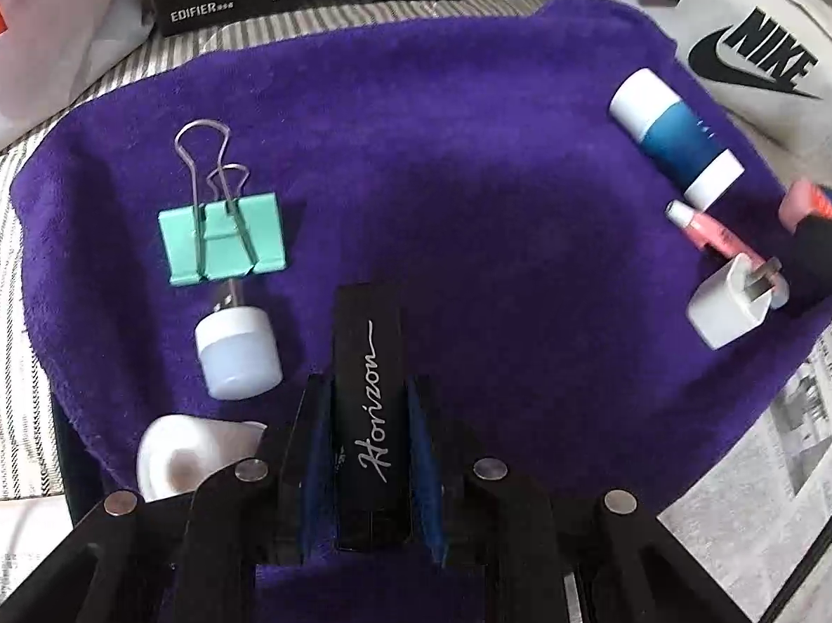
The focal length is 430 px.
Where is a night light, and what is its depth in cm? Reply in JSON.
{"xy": [236, 351], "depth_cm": 11.4}
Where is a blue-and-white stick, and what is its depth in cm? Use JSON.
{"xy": [675, 138], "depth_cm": 16.0}
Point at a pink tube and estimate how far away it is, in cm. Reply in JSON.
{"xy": [708, 232], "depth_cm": 15.5}
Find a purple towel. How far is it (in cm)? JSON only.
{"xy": [445, 141], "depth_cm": 17.9}
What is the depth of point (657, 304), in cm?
14.9
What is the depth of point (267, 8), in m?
0.228
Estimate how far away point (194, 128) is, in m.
0.159
